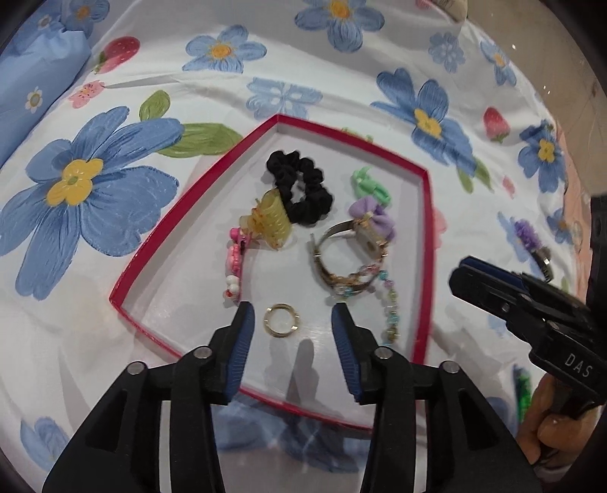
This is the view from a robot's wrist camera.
How far is it from the point at x=246, y=118 over to the point at x=386, y=77? (Unit: inches)
=> 12.4
Estimate depth: the point at x=412, y=189. (Unit: inches)
=> 10.6
Depth-wise, which is further back, the point at x=175, y=168 or the point at x=404, y=150?
=> point at x=404, y=150
i need the depth for the point at x=386, y=77
(Unit: inches)
=> 14.0
